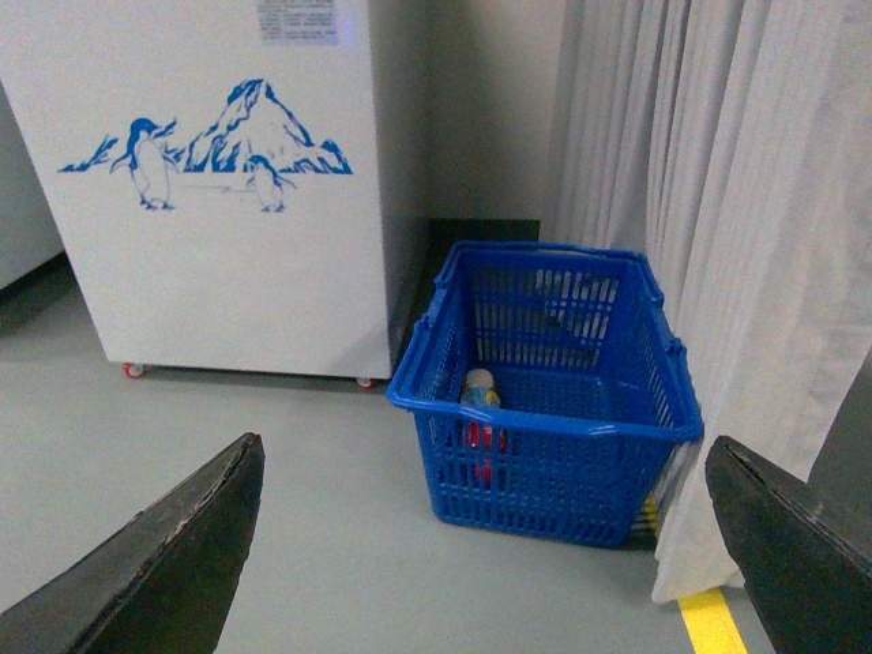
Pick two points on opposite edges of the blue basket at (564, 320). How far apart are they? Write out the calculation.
Actual size ≈ 33.0 cm
Edge pixels: (396, 374), (696, 408)
Size in the image = √((696 − 396)² + (408 − 374)²) = 302 px
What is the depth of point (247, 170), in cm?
74.2
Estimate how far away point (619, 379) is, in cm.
87.6
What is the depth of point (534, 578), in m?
0.68
